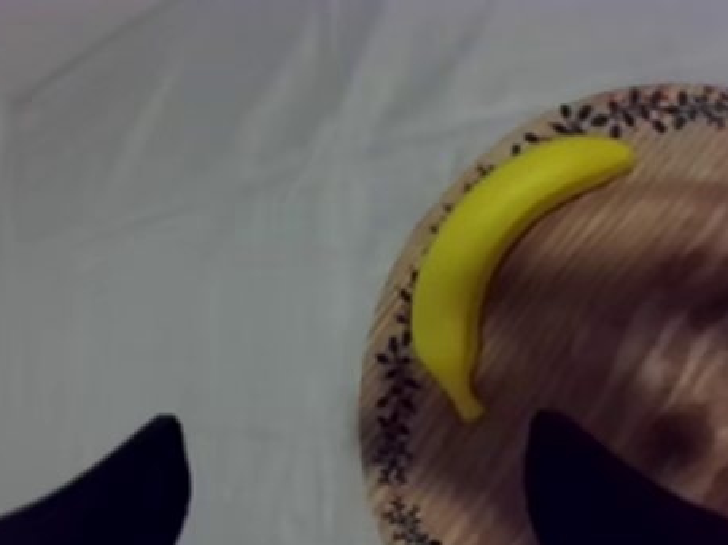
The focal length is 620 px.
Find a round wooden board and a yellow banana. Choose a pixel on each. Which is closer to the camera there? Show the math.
Round wooden board: pixel (719, 334), depth ≈ 25.0 cm
Yellow banana: pixel (496, 255), depth ≈ 28.0 cm
Depths: 25.0 < 28.0
Answer: round wooden board
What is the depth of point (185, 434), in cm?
40.8
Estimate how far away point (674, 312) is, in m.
0.262
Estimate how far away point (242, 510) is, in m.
0.374
